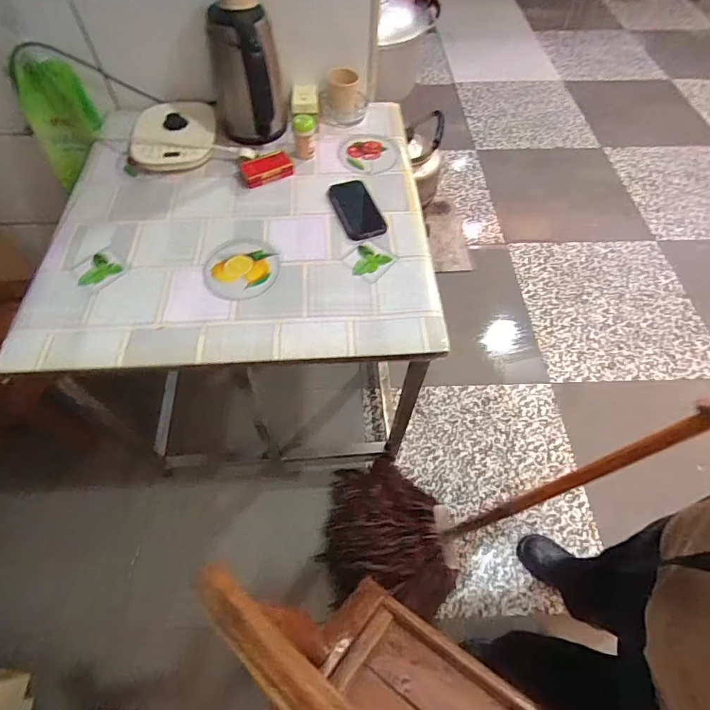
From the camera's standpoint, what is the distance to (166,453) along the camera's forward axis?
1.12m

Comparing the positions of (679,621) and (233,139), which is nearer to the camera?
(679,621)

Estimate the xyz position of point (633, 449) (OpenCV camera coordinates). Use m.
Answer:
(0.430, 0.142, 0.702)

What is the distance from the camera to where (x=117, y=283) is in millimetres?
726

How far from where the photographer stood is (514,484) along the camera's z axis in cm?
122.8

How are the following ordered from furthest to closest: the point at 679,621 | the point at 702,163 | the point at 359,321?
the point at 702,163 → the point at 359,321 → the point at 679,621

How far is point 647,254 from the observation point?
1605 mm

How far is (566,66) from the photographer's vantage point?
7.349ft

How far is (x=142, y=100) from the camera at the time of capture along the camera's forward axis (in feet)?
3.12

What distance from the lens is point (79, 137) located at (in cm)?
97.9

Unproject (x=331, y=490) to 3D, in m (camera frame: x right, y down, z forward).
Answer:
(-0.064, 0.355, 1.202)

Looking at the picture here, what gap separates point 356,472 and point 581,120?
2.00 m

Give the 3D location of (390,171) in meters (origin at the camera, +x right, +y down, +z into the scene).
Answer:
(0.074, -0.388, 0.879)

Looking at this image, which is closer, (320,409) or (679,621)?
(679,621)

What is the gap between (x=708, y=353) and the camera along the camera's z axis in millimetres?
1408

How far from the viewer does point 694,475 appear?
46.62 inches

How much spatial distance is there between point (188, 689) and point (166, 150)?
116.5cm

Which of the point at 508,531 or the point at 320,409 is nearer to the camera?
the point at 508,531

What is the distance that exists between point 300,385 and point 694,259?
1.50 meters

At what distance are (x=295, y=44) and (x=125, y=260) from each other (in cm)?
61.0

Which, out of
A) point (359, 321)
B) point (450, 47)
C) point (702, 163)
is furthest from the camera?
point (450, 47)

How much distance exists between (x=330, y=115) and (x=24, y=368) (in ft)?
2.56

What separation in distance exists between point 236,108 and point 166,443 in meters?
0.82
